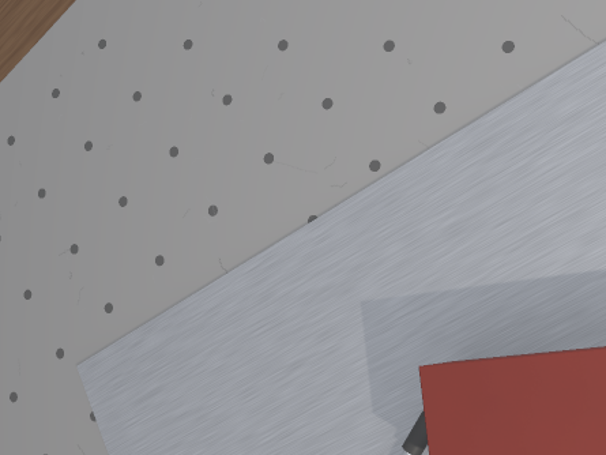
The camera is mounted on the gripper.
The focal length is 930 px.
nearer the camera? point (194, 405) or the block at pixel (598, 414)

block at pixel (598, 414)

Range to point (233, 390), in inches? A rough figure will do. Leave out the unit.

19

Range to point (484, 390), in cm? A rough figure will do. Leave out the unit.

37

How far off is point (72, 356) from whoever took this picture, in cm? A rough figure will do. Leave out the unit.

53

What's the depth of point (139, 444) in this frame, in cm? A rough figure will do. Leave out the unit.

50

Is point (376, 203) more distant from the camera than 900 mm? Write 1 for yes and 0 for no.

0

